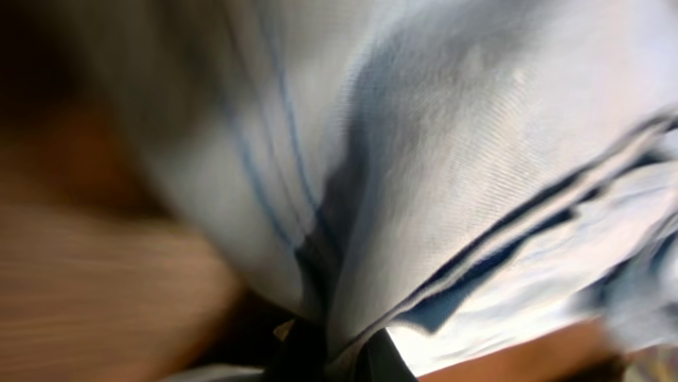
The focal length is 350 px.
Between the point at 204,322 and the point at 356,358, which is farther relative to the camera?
the point at 204,322

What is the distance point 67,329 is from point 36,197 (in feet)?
0.137

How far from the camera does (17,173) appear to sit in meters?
0.065

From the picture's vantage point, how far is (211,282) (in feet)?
0.330

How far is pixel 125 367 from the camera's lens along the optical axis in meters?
0.106

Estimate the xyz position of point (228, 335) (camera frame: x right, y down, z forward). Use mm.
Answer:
(-38, 49, 117)

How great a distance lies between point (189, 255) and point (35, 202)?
35 mm

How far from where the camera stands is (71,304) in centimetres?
8.6

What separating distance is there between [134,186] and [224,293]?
0.045 meters

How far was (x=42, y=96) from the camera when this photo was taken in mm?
61

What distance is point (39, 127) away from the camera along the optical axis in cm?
6.3

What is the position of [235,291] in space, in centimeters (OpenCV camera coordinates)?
(-3.2, 3.1, 10.6)

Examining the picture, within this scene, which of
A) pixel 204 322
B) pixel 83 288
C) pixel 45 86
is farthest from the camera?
pixel 204 322

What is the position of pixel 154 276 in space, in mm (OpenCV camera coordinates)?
(-50, 22, 91)

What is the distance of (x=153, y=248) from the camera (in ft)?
0.283

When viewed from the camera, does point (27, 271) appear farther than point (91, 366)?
No

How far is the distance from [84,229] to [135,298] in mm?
26

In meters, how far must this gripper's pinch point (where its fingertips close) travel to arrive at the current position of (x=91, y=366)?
0.074

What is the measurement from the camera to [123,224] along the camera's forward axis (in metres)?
0.080

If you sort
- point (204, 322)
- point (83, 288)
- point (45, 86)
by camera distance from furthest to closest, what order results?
point (204, 322) → point (83, 288) → point (45, 86)

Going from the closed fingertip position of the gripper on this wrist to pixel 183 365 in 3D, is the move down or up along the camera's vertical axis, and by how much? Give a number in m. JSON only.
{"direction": "down", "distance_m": 0.026}

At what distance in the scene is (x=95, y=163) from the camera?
0.230ft

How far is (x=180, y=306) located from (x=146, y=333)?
14mm

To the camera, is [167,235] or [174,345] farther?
[174,345]

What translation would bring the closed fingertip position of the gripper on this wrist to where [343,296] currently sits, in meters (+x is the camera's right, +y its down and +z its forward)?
(0.002, -0.005, 0.001)
